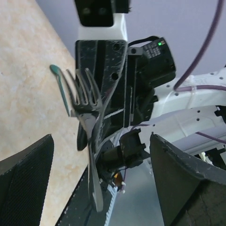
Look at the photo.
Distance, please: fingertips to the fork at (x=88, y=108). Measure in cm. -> 4.7 cm.
